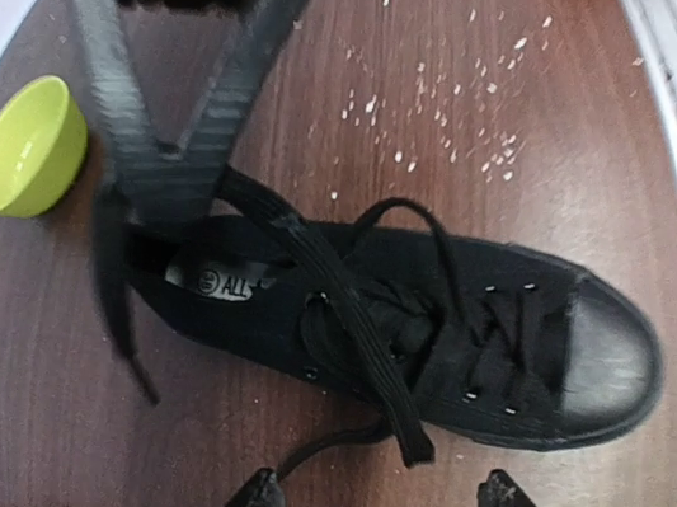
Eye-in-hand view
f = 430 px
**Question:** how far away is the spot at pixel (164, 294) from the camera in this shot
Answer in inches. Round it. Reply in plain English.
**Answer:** From where the picture was taken, the spot at pixel (164, 294) is about 7 in away.

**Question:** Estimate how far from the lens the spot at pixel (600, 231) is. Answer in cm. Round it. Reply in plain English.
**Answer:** The spot at pixel (600, 231) lies at roughly 20 cm from the camera.

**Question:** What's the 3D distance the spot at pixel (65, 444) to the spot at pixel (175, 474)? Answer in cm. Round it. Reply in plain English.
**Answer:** The distance from the spot at pixel (65, 444) to the spot at pixel (175, 474) is 9 cm.

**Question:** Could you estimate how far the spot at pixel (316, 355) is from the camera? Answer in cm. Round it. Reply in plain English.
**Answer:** Seen from the camera, the spot at pixel (316, 355) lies at a depth of 15 cm.

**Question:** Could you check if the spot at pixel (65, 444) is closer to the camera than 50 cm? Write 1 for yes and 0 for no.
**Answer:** 1

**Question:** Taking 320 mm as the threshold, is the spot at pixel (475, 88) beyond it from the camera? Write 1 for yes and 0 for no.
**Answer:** 0

